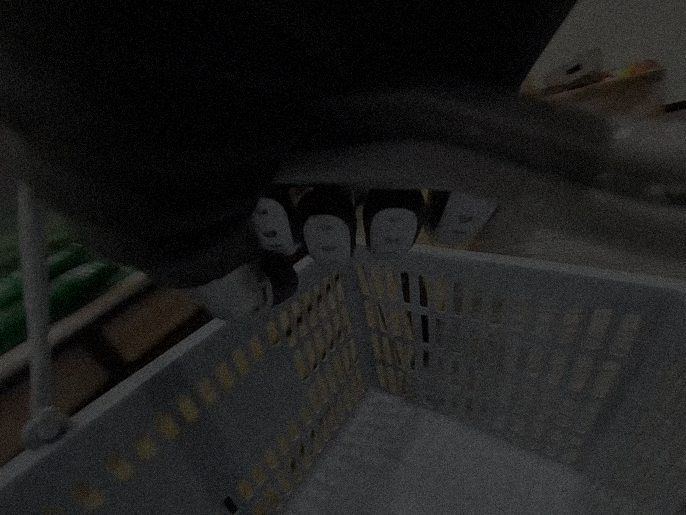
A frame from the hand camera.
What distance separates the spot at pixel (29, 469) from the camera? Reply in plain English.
From the lens, the spot at pixel (29, 469) is about 132 mm away.
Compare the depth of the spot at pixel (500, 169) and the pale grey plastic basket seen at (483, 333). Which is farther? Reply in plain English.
Ranking the spot at pixel (500, 169) and the pale grey plastic basket seen at (483, 333) by depth, the farther comes out as the pale grey plastic basket seen at (483, 333).
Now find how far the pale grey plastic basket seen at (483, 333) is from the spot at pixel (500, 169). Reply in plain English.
The distance of the spot at pixel (500, 169) from the pale grey plastic basket seen at (483, 333) is about 224 mm.
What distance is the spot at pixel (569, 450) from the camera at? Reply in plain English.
The spot at pixel (569, 450) has a depth from the camera of 256 mm.
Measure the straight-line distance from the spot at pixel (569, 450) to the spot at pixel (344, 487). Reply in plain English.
Going straight from the spot at pixel (569, 450) to the spot at pixel (344, 487) covers 187 mm.
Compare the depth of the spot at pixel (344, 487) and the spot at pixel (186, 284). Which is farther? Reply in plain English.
Of the spot at pixel (344, 487) and the spot at pixel (186, 284), the one with the larger depth is the spot at pixel (344, 487).
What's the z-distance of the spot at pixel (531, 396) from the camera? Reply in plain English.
Measured from the camera, the spot at pixel (531, 396) is 252 mm away.
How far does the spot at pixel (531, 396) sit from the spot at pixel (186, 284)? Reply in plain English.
The distance of the spot at pixel (186, 284) from the spot at pixel (531, 396) is about 273 mm.
